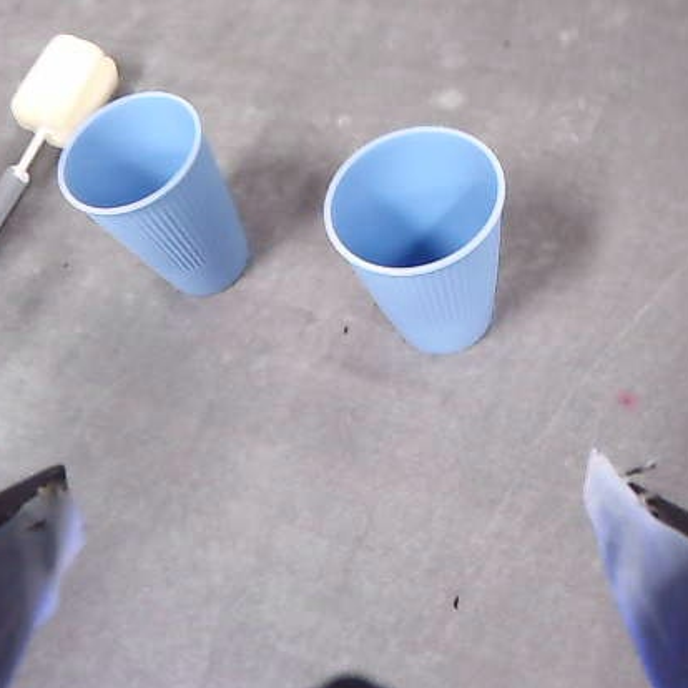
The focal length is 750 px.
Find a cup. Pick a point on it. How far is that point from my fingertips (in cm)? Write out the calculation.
Where the fingertips would meet: pixel (338, 487), depth ≈ 13.4 cm
Cup: pixel (138, 170), depth ≈ 45.3 cm
Forward = object depth − fingertip depth = 45.3 − 13.4 = 31.9 cm
Right of the fingertips ≈ -12.1 cm
Down from the fingertips ≈ -13.0 cm
Distance = √(forward² + right² + down²) = √(31.9² + (-12.1)² + (-13.0)²) = 36.5 cm
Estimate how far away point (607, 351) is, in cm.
39.4
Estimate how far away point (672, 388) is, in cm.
37.7
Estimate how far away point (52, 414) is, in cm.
46.9
